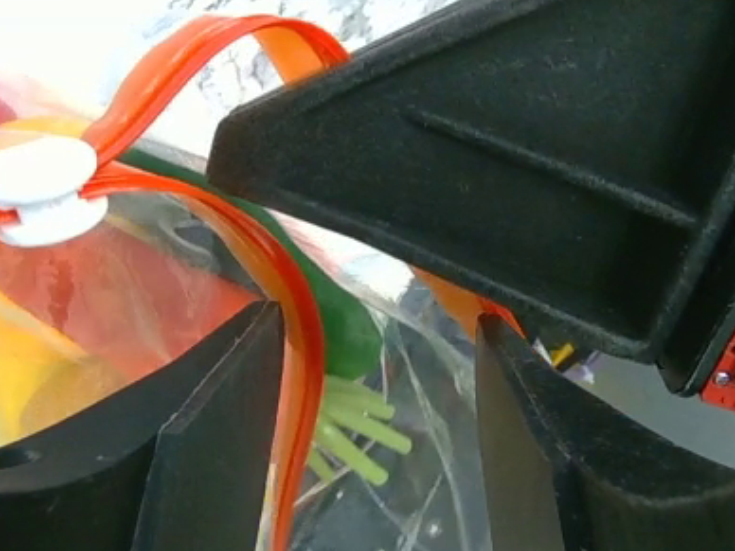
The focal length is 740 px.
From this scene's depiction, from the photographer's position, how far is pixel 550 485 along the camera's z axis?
72 millimetres

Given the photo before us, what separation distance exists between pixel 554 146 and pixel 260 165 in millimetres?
49

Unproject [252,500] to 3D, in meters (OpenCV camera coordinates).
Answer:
(-0.019, 0.037, 0.127)

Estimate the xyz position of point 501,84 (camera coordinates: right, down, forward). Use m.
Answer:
(0.021, -0.030, 0.114)

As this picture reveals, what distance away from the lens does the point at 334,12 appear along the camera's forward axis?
43.6 cm

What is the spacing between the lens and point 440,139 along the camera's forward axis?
0.119m

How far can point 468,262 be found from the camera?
0.123 m

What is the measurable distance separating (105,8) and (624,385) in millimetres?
464

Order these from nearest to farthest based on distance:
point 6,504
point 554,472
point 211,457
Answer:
point 6,504 → point 554,472 → point 211,457

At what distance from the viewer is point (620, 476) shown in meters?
0.069

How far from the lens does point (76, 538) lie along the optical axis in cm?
6.2

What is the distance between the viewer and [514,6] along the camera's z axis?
0.347 ft

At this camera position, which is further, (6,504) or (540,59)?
(540,59)

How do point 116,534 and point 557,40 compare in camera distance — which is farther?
point 557,40

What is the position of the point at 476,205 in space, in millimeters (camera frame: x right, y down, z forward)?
(18, -12, 122)

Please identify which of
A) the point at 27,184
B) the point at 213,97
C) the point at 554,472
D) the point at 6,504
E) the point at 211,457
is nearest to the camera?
the point at 6,504

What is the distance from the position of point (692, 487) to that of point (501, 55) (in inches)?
2.79

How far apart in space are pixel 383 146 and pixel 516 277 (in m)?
0.031

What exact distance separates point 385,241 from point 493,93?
30mm

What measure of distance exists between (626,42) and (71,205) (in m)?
0.096

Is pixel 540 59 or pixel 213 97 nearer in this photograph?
pixel 540 59

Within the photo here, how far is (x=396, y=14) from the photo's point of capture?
46.3cm

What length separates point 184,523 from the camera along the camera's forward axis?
9.0cm
